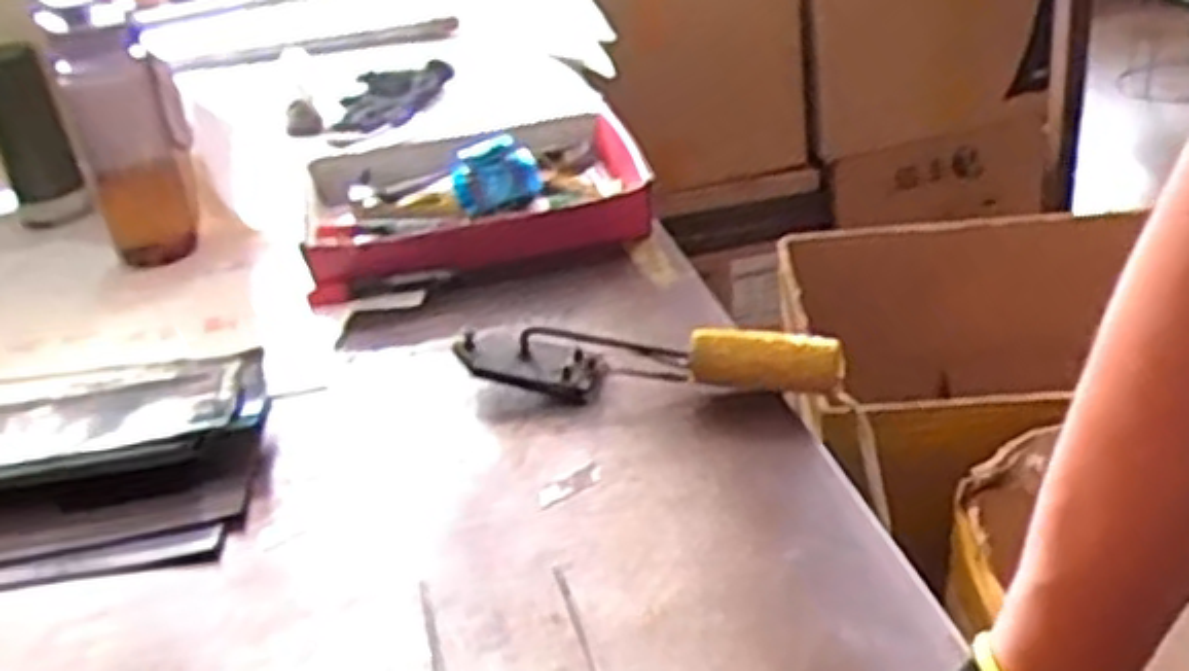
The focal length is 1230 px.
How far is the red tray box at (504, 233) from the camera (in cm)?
116.7
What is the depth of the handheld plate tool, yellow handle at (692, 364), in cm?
85.1
